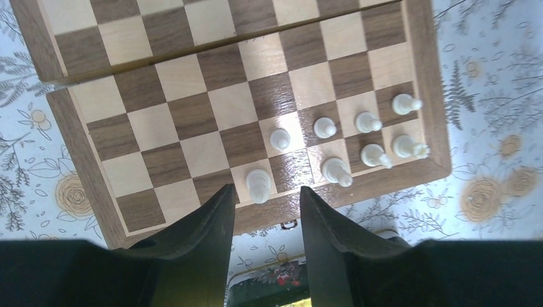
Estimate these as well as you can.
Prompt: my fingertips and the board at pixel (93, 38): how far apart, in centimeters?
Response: 16.6

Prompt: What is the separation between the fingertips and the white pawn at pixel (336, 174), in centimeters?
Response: 8.0

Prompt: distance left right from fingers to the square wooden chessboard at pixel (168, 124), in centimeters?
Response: left by 7.6

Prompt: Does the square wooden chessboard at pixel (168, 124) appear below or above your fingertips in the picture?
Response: above

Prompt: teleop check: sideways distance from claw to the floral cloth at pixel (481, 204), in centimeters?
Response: right by 20.3

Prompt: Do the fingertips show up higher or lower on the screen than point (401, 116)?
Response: lower

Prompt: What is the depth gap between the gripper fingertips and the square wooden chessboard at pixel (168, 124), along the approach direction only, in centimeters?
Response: 6.8

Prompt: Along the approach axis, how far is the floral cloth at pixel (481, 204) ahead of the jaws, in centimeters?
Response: 5.2

